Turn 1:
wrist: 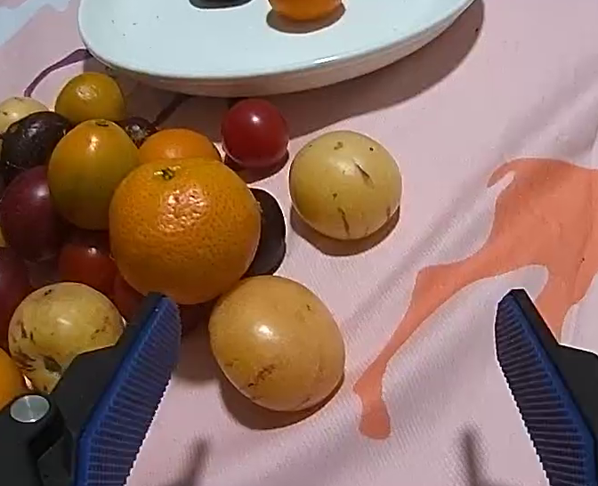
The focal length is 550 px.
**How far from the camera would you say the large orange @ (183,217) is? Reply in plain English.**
From the viewpoint of this photo, the large orange @ (183,217) is 0.148 meters away.

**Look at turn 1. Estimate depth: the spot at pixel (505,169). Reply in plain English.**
The picture puts the spot at pixel (505,169) at a depth of 0.204 meters.

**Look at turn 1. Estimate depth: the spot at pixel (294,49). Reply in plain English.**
The distance from the camera to the spot at pixel (294,49) comes out to 0.284 meters.

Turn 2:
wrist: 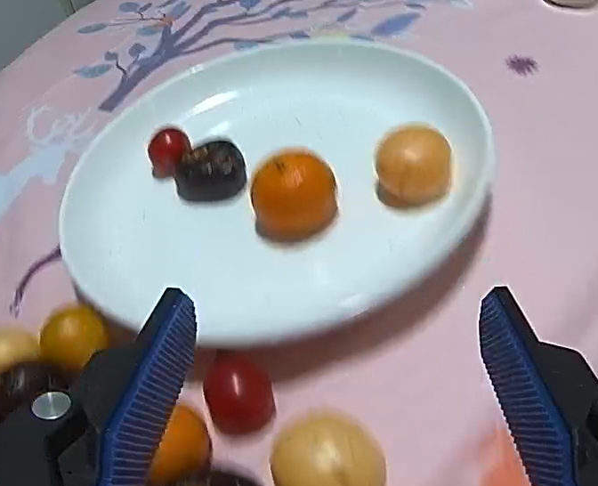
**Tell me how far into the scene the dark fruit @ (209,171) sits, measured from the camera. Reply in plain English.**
Looking through the camera, the dark fruit @ (209,171) is about 0.319 meters away.

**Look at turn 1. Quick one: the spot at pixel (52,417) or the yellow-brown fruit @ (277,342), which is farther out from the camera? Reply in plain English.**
Of the two, the yellow-brown fruit @ (277,342) and the spot at pixel (52,417), the farther is the yellow-brown fruit @ (277,342).

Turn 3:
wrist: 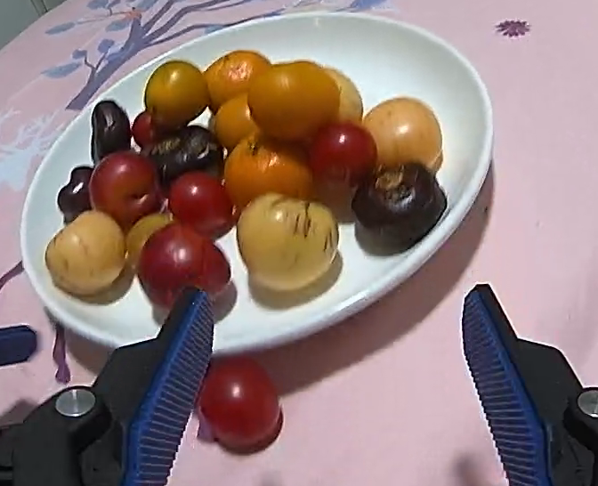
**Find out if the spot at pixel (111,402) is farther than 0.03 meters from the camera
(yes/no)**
yes

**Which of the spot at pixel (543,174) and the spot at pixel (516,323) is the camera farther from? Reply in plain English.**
Comparing the spot at pixel (516,323) and the spot at pixel (543,174), the more distant object is the spot at pixel (543,174).

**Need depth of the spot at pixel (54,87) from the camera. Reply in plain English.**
The spot at pixel (54,87) is at a depth of 0.465 meters.

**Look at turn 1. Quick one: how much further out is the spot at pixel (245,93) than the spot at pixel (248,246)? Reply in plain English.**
Compared with the spot at pixel (248,246), the spot at pixel (245,93) is farther from the lens by 0.087 meters.

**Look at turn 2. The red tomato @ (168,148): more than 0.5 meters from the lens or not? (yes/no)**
no

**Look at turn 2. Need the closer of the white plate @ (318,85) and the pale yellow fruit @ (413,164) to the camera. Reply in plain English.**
Of the pale yellow fruit @ (413,164) and the white plate @ (318,85), the one nearer the lens is the pale yellow fruit.

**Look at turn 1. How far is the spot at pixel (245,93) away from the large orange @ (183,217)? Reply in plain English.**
Going straight from the spot at pixel (245,93) to the large orange @ (183,217) covers 0.116 meters.

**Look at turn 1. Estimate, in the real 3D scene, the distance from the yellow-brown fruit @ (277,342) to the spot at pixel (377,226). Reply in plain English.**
The real-world distance between the yellow-brown fruit @ (277,342) and the spot at pixel (377,226) is approximately 0.070 meters.

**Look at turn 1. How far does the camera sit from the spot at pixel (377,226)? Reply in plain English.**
The distance between the lens and the spot at pixel (377,226) is 0.199 meters.

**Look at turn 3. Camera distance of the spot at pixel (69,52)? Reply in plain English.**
The distance from the camera to the spot at pixel (69,52) is 0.516 meters.

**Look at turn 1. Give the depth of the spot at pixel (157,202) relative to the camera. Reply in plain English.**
The estimated depth of the spot at pixel (157,202) from the camera is 0.150 meters.

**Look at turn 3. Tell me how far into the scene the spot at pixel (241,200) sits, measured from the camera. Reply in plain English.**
The z-distance from the camera to the spot at pixel (241,200) is 0.250 meters.

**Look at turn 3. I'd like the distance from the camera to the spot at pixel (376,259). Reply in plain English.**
The spot at pixel (376,259) sits 0.233 meters from the camera.

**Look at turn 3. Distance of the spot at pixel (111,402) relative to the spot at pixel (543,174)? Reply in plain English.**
Straight-line distance, the spot at pixel (543,174) to the spot at pixel (111,402): 0.232 meters.

